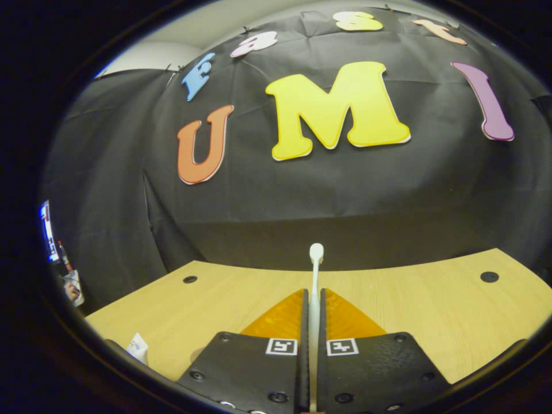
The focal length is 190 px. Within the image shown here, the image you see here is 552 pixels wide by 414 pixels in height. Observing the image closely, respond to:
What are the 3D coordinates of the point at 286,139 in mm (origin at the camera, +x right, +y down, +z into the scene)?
(21, -201, 456)

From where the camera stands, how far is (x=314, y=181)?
1.389ft

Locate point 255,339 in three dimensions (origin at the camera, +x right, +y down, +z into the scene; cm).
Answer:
(-1.5, 7.1, 6.7)

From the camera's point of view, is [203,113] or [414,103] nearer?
[414,103]

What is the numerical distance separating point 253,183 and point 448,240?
0.54 meters

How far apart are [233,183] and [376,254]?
1.472 feet

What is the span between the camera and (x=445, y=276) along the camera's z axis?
24.8cm

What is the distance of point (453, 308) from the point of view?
155 mm

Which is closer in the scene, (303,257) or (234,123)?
(303,257)

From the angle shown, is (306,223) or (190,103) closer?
(306,223)

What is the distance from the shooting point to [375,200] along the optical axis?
0.36m

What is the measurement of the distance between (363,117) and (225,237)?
0.54 m

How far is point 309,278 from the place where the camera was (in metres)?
0.43

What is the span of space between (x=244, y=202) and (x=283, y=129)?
0.25 meters

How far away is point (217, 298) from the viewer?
40.2 cm

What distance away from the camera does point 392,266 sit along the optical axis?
37.0cm

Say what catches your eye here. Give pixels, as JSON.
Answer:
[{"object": "toothpaste tube", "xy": [138, 347]}, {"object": "toothbrush", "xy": [314, 287]}]

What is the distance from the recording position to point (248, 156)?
51.2 centimetres
